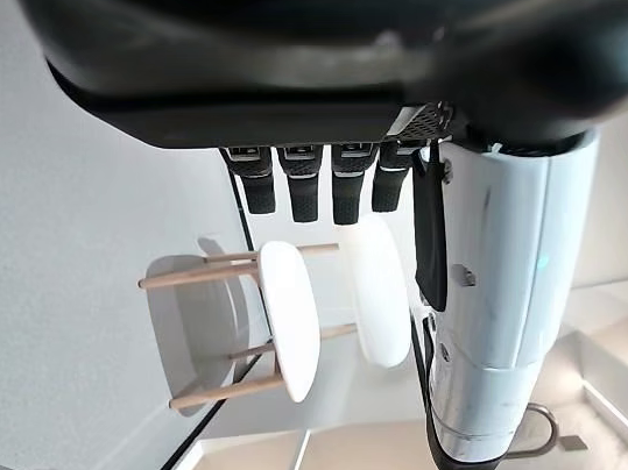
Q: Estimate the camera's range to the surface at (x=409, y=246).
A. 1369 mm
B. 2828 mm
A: A. 1369 mm
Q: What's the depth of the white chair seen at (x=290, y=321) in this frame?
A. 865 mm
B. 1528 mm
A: A. 865 mm
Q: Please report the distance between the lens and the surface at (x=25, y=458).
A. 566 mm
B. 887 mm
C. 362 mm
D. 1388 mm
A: A. 566 mm
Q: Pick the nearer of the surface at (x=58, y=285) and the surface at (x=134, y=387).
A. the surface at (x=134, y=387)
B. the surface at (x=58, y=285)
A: B. the surface at (x=58, y=285)
